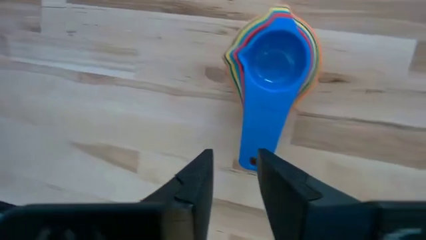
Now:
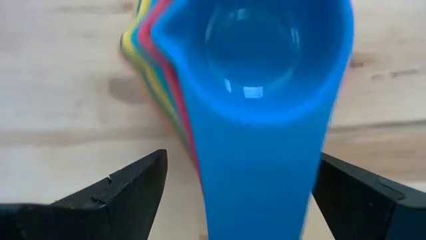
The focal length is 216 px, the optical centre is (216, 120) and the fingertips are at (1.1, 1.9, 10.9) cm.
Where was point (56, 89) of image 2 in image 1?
[178, 67]
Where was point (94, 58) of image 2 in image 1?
[200, 55]
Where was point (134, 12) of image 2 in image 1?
[231, 42]
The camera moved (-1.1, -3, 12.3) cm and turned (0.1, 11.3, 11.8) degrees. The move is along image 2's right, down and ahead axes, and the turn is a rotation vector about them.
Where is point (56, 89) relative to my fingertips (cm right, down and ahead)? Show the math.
Match in image 1: (178, 67)
Lens distortion: small
Corrected for the turn = (178, 67) rotated by (-0.1, -11.3, -11.8) degrees = (121, 78)
Disparity in x = 121 - 56 = 65 px
Pixels from centre = 121 - 216 = -95 px
Depth = (focal length * move right - pixels from centre * move ahead) / disparity = (216 * (-1.1) - (-95) * 12.3) / 65 = (-237.6 - (-1168.5)) / 65 = 930.9 / 65 = 14.3 cm
Right of the camera: about -10.8 cm
Down from the camera: about -2.1 cm
From the fingertips = (right, down, depth) - fingertips = (-10.8, -2.1, 14.3) - (1.1, 1.9, 10.9) = (-11.9, -4.0, 3.4) cm
Between the fingers? no
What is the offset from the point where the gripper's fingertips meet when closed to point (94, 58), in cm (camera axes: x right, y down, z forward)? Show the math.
Match in image 1: (200, 55)
Lens distortion: small
Corrected for the turn = (200, 55) rotated by (-0.1, -11.3, -11.8) degrees = (143, 62)
Disparity in x = 143 - 94 = 49 px
Pixels from centre = 143 - 216 = -73 px
Depth = (focal length * move right - pixels from centre * move ahead) / disparity = (216 * (-1.1) - (-73) * 12.3) / 49 = (-237.6 - (-897.9)) / 49 = 660.3 / 49 = 13.5 cm
Right of the camera = (x - centre x) * depth / focal length = (94 - 216) * 13.5 / 216 = -7.6 cm
Down from the camera = (y - centre y) * depth / focal length = (58 - 120) * 13.5 / 216 = -3.9 cm
From the fingertips = (right, down, depth) - fingertips = (-7.6, -3.9, 13.5) - (1.1, 1.9, 10.9) = (-8.7, -5.8, 2.6) cm
Between the fingers? no
